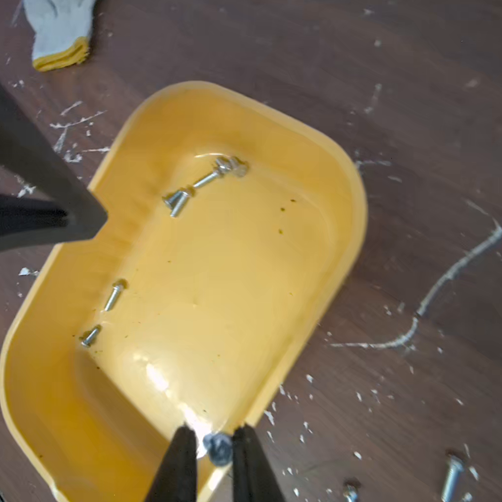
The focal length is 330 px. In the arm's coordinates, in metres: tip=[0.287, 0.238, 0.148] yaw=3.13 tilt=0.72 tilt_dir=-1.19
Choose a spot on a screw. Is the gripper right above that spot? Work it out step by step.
Screw: pixel (456, 465)
Where the gripper would land: (221, 439)
Offset right in the picture ≈ 0.101 m
Offset up in the picture ≈ -0.037 m
Picture right, in the arm's axes = (cos(yaw), sin(yaw)) = (cos(3.13), sin(3.13)) = (-1.000, 0.012)
Picture up, in the arm's axes = (-sin(yaw), cos(yaw)) = (-0.012, -1.000)
Move = offset right · picture right + offset up · picture up = 0.101 · (-1.000, 0.012) + (-0.037) · (-0.012, -1.000) = (-0.101, 0.038) m
Goal = tip + move = (0.287, 0.238) + (-0.101, 0.038) = (0.186, 0.276) m
Distance to move = √((-0.101)² + 0.038²) = 0.108 m
Lined up (within 0.02 m)? 0.108 ≥ 0.02, so no
